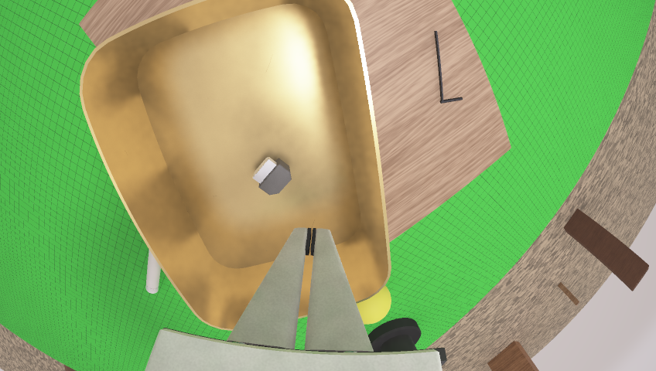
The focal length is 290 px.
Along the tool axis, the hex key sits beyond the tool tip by 158 millimetres.
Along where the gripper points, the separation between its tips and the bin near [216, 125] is 107 millimetres.
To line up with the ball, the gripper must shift right.
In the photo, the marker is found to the left of the gripper.
